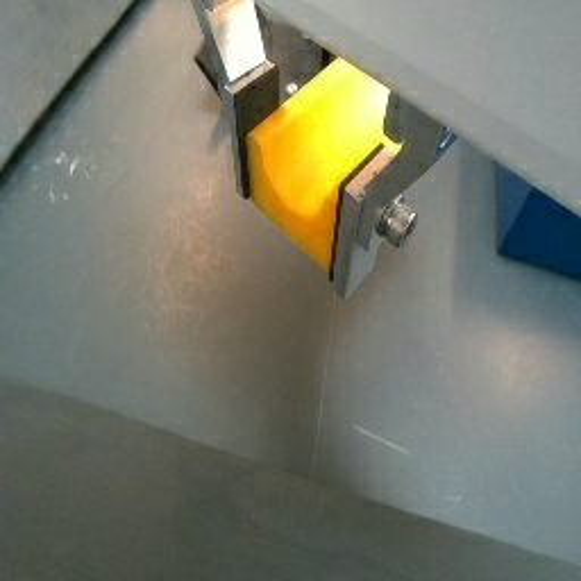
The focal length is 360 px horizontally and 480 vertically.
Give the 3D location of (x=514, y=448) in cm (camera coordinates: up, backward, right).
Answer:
(-5.9, -17.5, 11.5)

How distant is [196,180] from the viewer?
0.26 metres

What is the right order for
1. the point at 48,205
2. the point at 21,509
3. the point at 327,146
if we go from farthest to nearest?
the point at 48,205 → the point at 327,146 → the point at 21,509

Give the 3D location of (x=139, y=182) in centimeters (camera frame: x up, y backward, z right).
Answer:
(6.0, -26.2, -10.7)

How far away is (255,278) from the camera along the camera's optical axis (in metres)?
0.22

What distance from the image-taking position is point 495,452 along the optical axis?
0.17 meters

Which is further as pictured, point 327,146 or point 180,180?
point 180,180

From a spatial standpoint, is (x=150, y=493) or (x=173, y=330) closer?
(x=150, y=493)

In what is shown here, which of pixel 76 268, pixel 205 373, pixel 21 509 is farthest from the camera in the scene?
pixel 76 268

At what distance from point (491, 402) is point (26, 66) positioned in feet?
1.24

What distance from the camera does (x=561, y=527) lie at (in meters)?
0.16

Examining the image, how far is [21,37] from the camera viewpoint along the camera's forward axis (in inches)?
11.23

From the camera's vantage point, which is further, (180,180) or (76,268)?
(180,180)

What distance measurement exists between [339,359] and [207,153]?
16.3 cm

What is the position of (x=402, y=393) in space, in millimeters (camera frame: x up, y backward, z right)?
(-41, -188, 63)

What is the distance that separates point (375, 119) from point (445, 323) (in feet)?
0.34

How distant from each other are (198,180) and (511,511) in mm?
240

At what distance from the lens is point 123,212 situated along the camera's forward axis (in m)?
0.25

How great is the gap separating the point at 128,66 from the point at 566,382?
1.273 feet

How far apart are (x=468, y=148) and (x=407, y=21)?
255mm

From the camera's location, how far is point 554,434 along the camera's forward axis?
0.585 ft

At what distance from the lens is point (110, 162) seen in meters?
0.27

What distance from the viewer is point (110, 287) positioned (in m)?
0.22
